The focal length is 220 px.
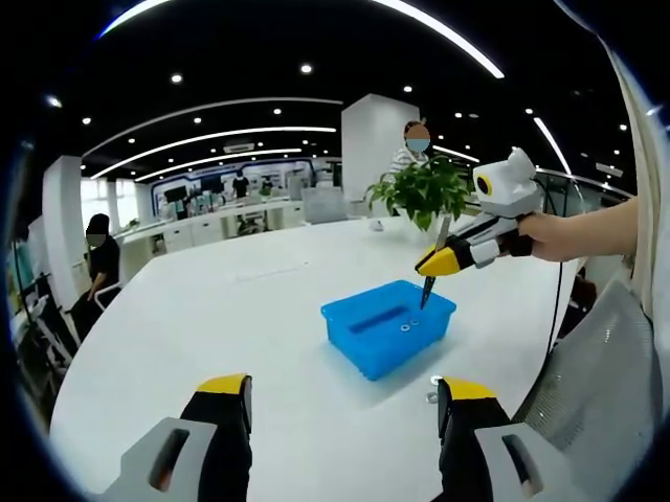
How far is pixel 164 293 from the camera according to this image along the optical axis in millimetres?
456

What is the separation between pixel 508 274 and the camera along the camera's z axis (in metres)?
0.526

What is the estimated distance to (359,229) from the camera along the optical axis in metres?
1.048

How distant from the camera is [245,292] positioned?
47.1 cm

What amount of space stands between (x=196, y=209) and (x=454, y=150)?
6333 millimetres

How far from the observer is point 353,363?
269mm

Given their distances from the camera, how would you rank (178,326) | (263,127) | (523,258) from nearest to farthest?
(178,326) → (523,258) → (263,127)

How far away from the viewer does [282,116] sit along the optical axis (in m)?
3.744

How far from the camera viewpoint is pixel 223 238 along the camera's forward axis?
2372 millimetres

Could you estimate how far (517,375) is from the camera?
0.214 metres

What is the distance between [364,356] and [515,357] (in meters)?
0.240

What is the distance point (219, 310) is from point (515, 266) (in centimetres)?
86.0

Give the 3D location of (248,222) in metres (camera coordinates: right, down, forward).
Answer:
(-2.084, -1.051, 4.223)

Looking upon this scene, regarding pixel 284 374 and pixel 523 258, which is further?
pixel 523 258

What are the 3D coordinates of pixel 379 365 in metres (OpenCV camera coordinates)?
(0.036, 0.108, 0.237)

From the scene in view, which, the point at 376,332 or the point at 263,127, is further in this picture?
the point at 263,127

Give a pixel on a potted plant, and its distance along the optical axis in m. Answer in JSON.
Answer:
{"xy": [421, 192], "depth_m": 0.661}

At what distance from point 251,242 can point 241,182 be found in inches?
185.38
